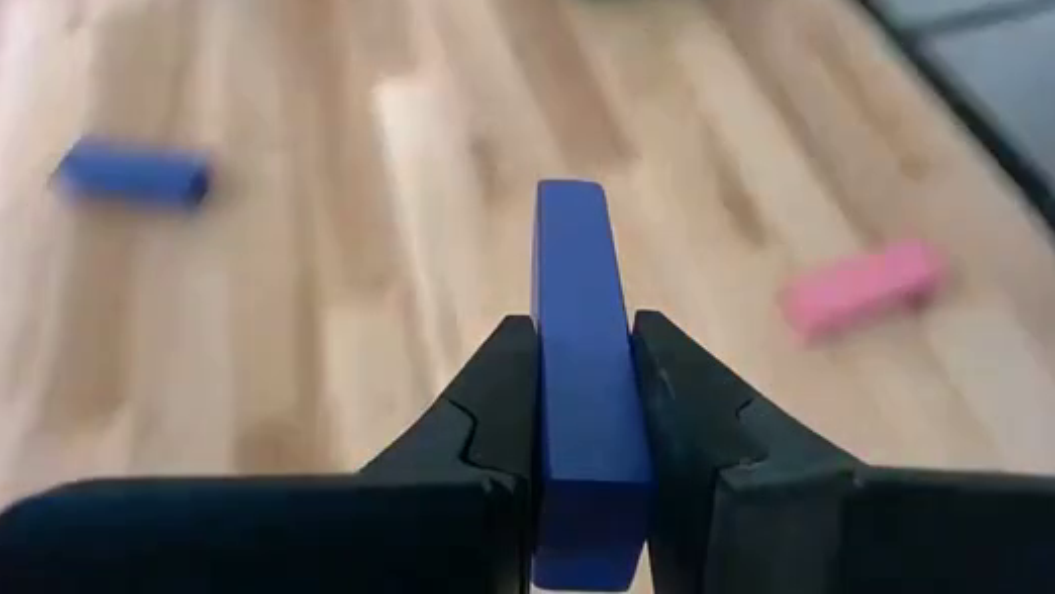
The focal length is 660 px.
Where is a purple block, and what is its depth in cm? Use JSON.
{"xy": [597, 469], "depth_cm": 7.6}
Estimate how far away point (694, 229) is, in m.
0.334
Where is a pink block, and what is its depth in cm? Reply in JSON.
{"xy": [874, 281], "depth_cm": 30.1}
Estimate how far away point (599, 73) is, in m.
0.399
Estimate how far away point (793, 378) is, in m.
0.289
